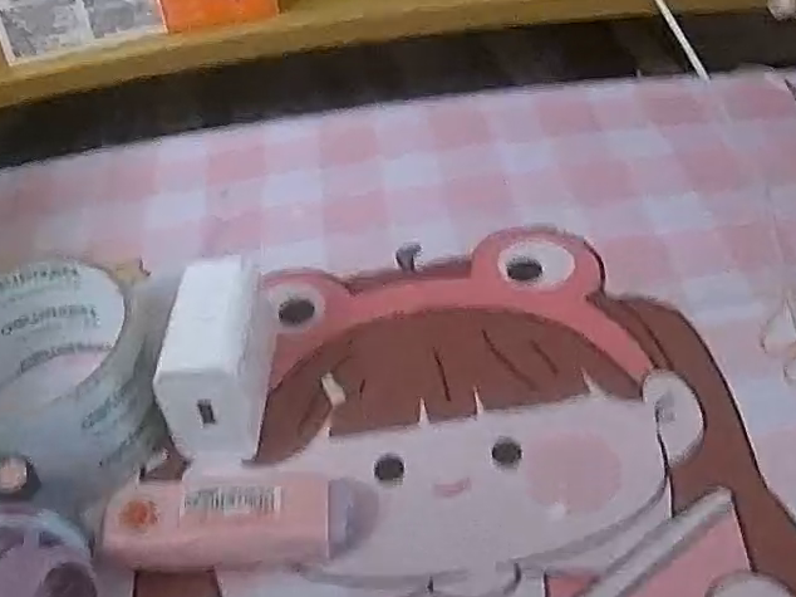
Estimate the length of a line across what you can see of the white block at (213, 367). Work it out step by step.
Physical span ≈ 6.8 cm
Opposite edges: (200, 461), (229, 257)
Span in the image = √((229 − 200)² + (461 − 257)²) = 206 px
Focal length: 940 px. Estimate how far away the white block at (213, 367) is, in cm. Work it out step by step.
Distance from the camera = focal length × physical span ÷ span in the image = 940 × 6.8 ÷ 206 = 31.0 cm
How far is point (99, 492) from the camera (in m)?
0.30
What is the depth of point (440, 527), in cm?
27.8
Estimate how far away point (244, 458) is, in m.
0.31
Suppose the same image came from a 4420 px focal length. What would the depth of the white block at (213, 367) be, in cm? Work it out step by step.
Distance from the camera = focal length × physical span ÷ span in the image = 4420 × 6.8 ÷ 206 = 145.9 cm
